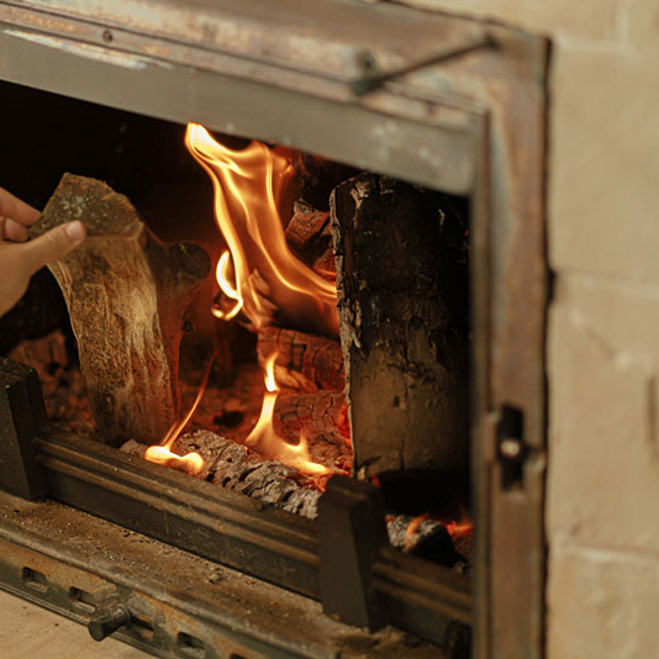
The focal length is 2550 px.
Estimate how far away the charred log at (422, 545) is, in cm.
214.4
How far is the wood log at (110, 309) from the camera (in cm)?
231.6
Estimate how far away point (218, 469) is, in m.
2.259
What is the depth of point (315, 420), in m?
2.364
